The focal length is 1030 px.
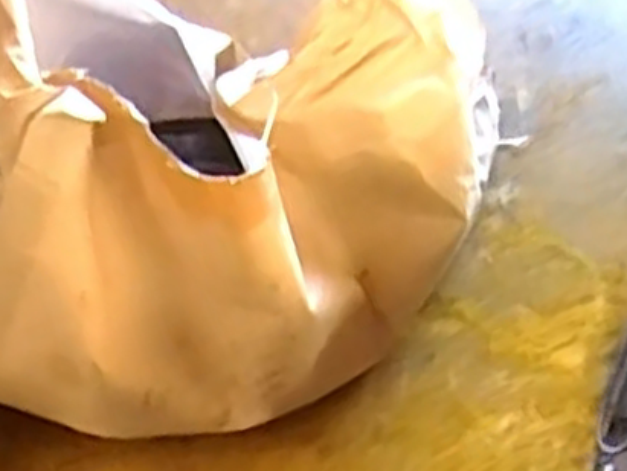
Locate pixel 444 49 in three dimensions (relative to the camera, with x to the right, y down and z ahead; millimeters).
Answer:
(95, -136, 776)

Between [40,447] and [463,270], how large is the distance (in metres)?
0.40

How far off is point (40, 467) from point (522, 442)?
396 mm

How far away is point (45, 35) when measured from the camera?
2.752 ft

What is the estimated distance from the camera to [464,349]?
0.90 meters

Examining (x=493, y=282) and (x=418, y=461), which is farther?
(x=493, y=282)

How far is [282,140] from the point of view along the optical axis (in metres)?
0.75

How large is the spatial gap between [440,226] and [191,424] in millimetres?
253

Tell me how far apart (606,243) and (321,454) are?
0.33 meters

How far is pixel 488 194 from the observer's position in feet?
3.19

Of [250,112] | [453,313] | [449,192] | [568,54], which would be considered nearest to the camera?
[250,112]

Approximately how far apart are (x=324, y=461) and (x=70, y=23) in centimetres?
41.5

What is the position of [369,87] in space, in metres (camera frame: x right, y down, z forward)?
(0.039, -0.105, 0.745)

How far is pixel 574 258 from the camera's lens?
952 mm

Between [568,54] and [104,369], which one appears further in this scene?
[568,54]

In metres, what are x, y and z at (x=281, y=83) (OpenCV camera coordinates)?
(-0.023, -0.107, 0.730)

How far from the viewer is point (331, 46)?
2.414 feet

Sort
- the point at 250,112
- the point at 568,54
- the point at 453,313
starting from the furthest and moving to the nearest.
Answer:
1. the point at 568,54
2. the point at 453,313
3. the point at 250,112

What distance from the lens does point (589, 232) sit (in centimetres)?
96.4

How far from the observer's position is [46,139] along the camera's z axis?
2.189 ft

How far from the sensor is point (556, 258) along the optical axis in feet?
3.12

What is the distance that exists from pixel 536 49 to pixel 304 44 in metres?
0.40

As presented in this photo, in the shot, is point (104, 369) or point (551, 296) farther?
point (551, 296)
